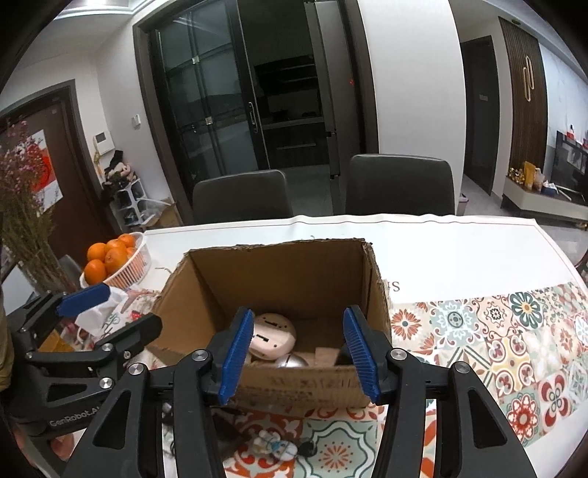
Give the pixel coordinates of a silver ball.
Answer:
(292, 362)

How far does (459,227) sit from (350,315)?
21.35 inches

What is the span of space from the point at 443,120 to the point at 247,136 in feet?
4.150

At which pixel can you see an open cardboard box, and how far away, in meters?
(294, 386), 0.169 meters

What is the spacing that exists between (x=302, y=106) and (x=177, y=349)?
3.454 m

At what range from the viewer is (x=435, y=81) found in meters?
0.819

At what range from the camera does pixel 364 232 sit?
0.518 meters

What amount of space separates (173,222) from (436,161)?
1835 millimetres

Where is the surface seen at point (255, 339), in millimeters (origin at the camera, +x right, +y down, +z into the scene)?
(-55, 114, 282)

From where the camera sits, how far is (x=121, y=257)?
0.434 metres

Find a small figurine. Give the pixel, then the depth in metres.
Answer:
(276, 447), 0.180 metres

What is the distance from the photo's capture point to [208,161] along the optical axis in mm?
1521

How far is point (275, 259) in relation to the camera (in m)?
0.272

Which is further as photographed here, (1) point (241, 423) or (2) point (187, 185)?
(2) point (187, 185)

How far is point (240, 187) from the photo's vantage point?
68.9 centimetres

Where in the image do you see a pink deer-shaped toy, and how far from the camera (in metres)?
[274, 336], 0.285 metres

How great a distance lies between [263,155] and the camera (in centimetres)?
142.3

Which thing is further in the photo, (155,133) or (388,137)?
(155,133)

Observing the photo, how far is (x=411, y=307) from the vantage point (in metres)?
0.329

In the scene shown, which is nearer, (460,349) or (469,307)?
(460,349)

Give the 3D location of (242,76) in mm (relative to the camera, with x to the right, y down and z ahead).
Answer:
(-346, -1118, 1079)
